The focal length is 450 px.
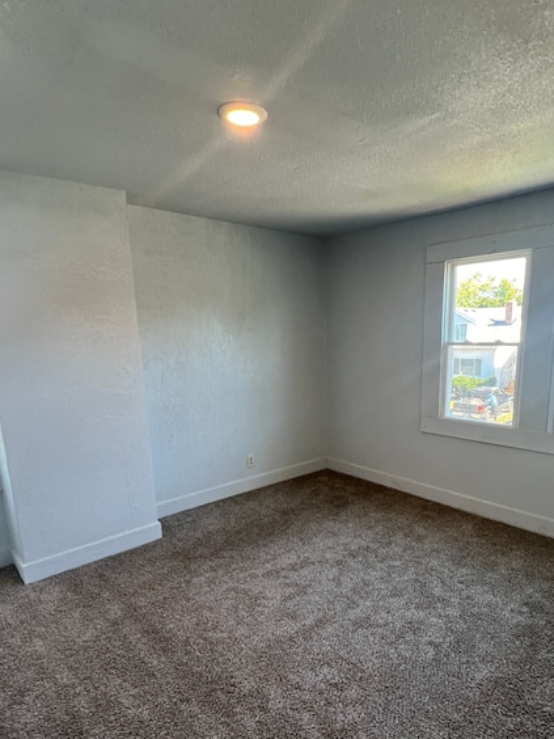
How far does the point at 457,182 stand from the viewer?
9.82 feet

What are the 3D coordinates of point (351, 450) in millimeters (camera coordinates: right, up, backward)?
(812, -890, -4670)

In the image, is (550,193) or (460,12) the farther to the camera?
(550,193)

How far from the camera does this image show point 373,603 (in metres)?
2.38

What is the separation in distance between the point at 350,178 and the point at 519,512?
2.70 meters

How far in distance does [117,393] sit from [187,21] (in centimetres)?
226

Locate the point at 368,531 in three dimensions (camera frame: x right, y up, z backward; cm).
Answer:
(72, -127, -329)

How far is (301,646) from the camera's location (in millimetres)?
2064

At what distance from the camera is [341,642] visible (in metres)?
2.08

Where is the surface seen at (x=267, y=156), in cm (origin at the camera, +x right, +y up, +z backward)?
(-3, 110, -255)

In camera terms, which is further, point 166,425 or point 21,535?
point 166,425

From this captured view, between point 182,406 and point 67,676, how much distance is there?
2.20 meters

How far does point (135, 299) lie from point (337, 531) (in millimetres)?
2309

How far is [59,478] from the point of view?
2955 millimetres

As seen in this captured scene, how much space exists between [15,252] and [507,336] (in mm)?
3337

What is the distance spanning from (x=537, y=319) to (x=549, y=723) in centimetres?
250

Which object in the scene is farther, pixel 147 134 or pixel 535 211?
pixel 535 211

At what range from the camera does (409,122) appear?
2130 mm

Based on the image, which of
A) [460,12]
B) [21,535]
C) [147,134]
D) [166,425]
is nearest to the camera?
[460,12]

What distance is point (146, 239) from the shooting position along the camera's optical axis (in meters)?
3.69

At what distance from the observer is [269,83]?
183 cm

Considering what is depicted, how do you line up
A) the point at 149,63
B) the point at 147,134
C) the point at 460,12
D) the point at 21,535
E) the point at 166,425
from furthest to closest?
the point at 166,425, the point at 21,535, the point at 147,134, the point at 149,63, the point at 460,12

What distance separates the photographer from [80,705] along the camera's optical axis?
1.80m
